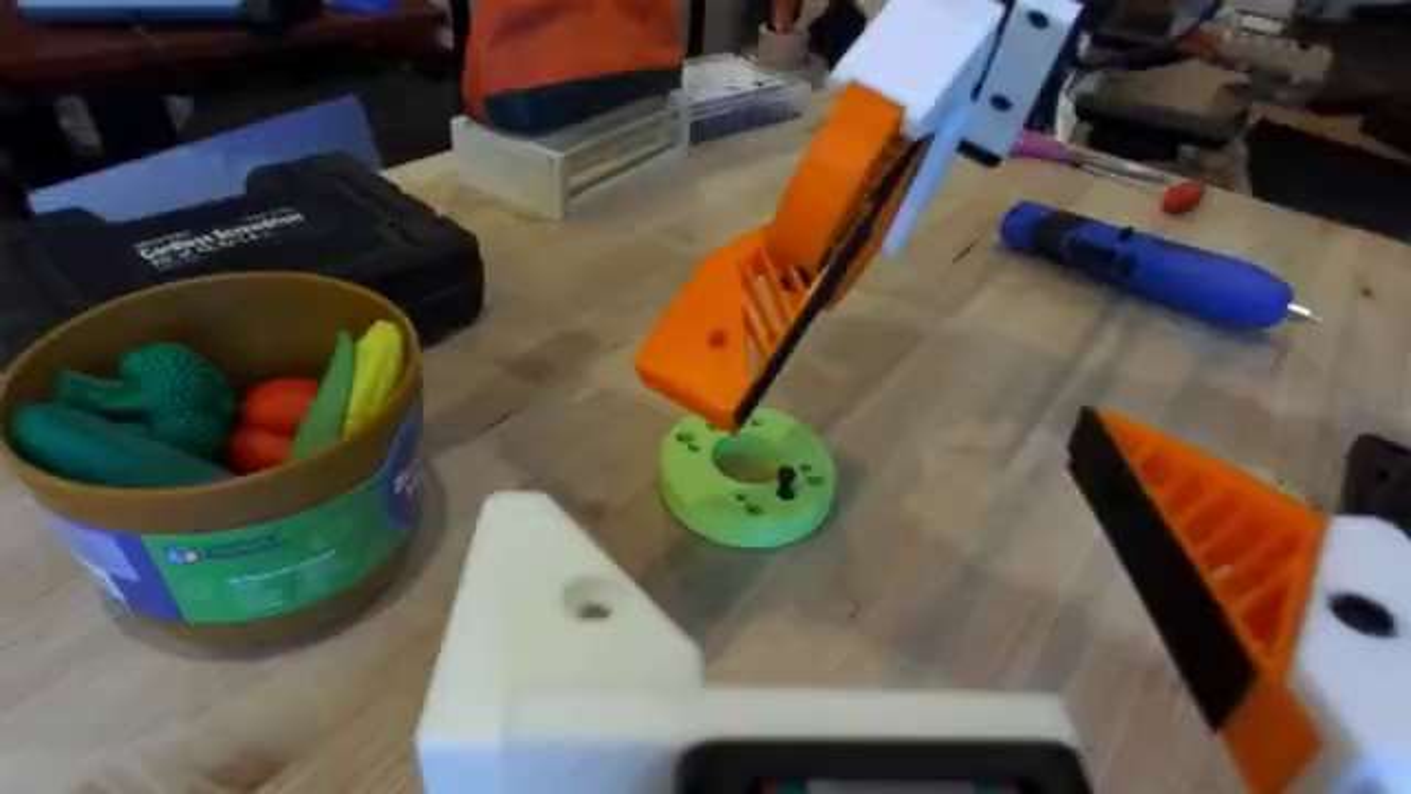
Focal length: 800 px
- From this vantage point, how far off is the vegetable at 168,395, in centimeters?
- 29.8 centimeters.
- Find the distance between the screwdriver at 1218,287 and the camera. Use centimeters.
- 56.2 centimeters.
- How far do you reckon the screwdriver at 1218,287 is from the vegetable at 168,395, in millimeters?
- 624 millimeters.
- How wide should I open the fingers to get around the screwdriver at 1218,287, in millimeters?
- 42 millimeters.
